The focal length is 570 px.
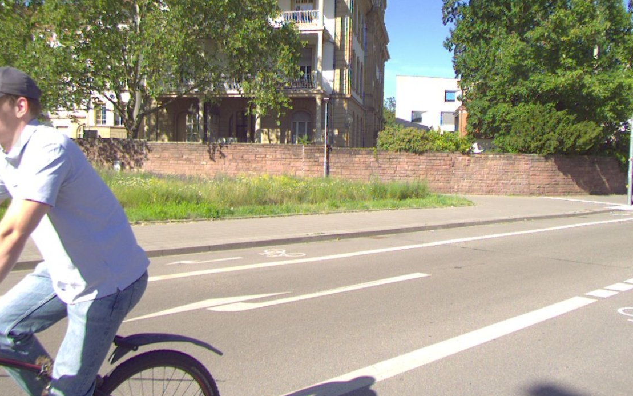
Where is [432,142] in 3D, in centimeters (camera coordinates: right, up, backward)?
(612, 286, -3079)

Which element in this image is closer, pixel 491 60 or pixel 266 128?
pixel 491 60

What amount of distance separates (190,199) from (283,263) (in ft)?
23.4

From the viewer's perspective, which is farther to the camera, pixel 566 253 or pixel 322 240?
pixel 322 240

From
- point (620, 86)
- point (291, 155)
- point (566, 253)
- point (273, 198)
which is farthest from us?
point (620, 86)

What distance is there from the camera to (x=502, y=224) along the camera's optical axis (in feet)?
54.5

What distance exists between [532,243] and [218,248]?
6.78 metres

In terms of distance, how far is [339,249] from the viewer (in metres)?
11.0

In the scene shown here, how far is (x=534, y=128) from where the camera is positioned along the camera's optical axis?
1283 inches

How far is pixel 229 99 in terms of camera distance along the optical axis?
4376 centimetres

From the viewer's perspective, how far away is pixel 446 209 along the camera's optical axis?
1957cm

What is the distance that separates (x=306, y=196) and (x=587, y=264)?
1011 centimetres

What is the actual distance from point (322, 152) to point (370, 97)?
957 inches

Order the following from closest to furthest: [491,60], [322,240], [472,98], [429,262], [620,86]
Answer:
1. [429,262]
2. [322,240]
3. [620,86]
4. [491,60]
5. [472,98]

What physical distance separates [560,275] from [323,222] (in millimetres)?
6752

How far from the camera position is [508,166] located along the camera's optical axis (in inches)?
1266

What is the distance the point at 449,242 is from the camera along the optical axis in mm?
12602

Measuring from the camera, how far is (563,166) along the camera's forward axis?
1339 inches

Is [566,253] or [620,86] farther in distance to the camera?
[620,86]

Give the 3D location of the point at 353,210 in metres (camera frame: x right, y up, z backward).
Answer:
(1.08, -0.37, -17.44)

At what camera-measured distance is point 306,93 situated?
39731 mm

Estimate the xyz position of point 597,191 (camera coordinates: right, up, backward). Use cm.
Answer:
(1700, 45, -3612)

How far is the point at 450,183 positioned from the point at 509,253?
20.5 m
